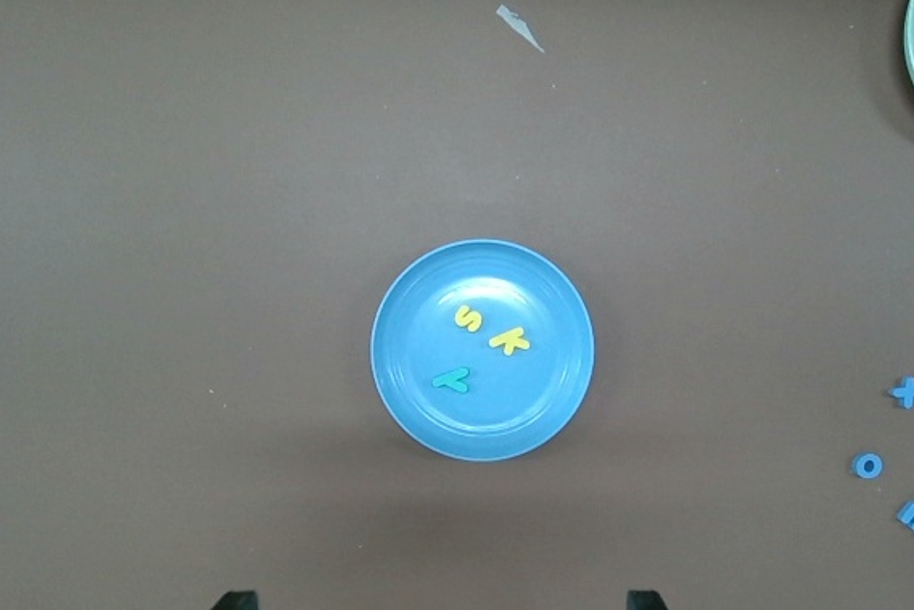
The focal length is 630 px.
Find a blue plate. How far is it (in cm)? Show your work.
Pixel: (481, 330)
Endpoints: (482, 240), (482, 461)
Apparent size = 461 - 240 = 221 px
Actual size ≈ 19.7 cm
Distance from the camera = focal length × actual size / apparent size = 630 × 19.7 / 221 = 56.2 cm
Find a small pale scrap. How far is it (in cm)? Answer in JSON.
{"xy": [514, 20], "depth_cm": 54.5}
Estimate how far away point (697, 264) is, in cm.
57.3
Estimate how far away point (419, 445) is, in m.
0.59
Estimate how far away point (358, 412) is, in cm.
58.3
